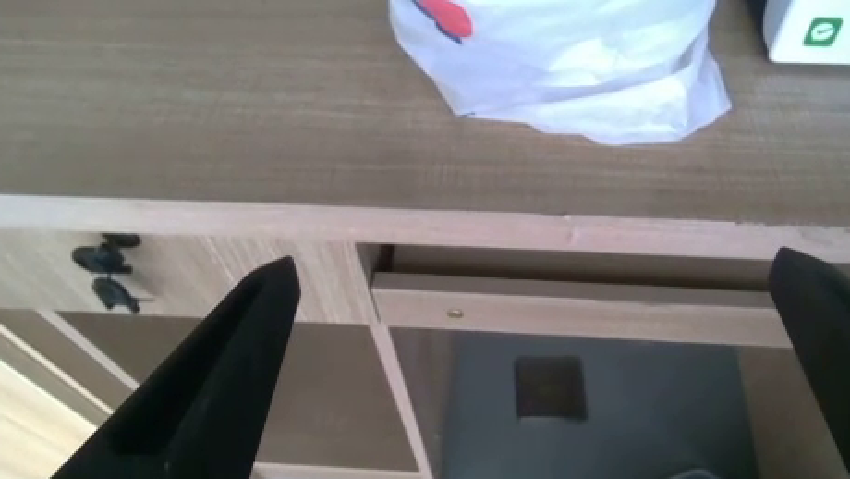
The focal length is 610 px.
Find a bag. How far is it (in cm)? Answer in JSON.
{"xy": [558, 45], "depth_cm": 25.1}
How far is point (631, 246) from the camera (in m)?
0.296
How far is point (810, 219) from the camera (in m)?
0.283
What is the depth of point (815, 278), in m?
0.111
